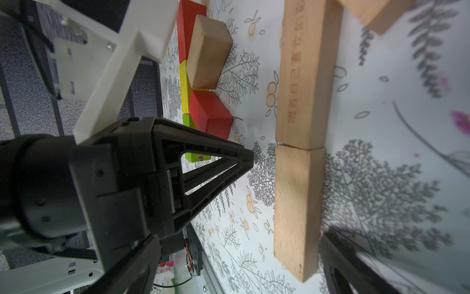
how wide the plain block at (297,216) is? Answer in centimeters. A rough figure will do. 3 centimeters
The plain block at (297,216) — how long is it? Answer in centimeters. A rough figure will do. 7 centimeters
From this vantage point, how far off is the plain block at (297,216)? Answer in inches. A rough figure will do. 4 inches
